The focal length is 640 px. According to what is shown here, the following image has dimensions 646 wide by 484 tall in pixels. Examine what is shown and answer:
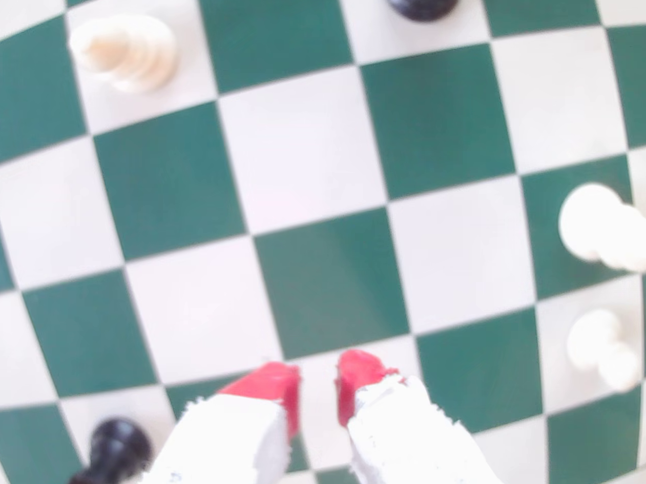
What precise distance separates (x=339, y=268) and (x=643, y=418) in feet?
0.388

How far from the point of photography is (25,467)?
0.185m

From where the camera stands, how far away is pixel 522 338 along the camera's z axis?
0.570 ft

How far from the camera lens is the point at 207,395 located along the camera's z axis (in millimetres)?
178

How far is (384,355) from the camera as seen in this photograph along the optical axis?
0.175m

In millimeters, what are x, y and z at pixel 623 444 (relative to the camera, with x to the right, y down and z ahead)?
(104, 69, 181)

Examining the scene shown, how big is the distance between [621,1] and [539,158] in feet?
0.191

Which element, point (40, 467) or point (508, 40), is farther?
point (40, 467)

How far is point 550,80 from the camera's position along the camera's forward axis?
15.9 cm

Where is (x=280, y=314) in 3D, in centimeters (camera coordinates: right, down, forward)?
(-1.2, 2.0, 17.3)

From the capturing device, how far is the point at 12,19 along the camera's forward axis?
15.6cm

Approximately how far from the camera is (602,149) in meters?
0.162

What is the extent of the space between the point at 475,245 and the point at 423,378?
0.041 metres

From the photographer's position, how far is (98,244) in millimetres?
170

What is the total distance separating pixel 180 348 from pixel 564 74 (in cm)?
13.4

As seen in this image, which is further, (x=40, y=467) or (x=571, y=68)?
(x=40, y=467)

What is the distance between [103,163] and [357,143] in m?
0.069

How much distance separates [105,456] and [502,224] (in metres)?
0.129

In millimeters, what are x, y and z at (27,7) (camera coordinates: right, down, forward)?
(-85, -69, 155)

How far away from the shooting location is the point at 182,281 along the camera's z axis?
172 millimetres
